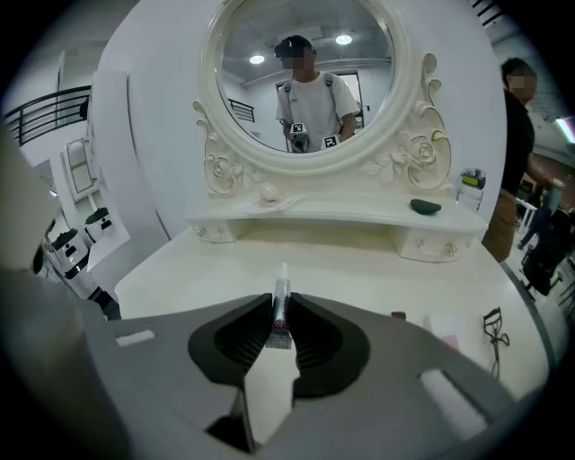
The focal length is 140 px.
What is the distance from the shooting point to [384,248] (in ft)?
0.791

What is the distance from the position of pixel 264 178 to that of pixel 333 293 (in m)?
0.302

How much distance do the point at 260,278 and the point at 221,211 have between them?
0.604ft

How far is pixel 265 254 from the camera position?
289mm

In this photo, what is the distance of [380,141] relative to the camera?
20.4cm

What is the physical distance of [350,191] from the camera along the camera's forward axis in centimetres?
28.2

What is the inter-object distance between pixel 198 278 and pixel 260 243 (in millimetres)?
163

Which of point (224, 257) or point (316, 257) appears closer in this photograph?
point (316, 257)

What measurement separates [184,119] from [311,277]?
64.1 cm

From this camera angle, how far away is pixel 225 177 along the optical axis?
0.368 meters

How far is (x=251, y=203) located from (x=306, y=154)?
168 millimetres

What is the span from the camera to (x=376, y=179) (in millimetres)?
251

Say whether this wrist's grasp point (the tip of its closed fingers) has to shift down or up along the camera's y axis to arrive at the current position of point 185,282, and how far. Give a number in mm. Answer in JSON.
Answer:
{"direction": "down", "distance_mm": 63}

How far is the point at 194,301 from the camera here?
7.73 inches

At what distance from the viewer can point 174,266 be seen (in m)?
0.289

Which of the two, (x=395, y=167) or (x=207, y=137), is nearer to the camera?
(x=395, y=167)

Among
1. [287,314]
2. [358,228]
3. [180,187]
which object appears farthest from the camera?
[180,187]

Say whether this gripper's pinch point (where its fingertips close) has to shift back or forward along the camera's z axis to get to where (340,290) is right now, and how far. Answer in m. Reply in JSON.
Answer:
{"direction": "forward", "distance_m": 0.078}

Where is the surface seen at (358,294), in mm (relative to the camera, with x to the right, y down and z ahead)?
(109, 98, 172)

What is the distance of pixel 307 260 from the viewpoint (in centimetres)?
25.3

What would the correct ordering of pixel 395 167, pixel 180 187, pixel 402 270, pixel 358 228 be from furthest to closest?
pixel 180 187 > pixel 358 228 > pixel 395 167 > pixel 402 270

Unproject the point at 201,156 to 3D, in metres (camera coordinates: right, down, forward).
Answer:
(-0.288, -0.248, 0.405)

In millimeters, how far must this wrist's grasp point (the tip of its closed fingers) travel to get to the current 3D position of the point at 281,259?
163

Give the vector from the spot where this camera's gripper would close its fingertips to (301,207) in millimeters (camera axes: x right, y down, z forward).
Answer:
(40, -89, 144)

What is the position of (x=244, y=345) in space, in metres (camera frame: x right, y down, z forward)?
(-0.023, 0.070, 0.063)

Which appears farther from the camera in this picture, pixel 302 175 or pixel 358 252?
pixel 302 175

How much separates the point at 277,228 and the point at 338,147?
25.1 cm
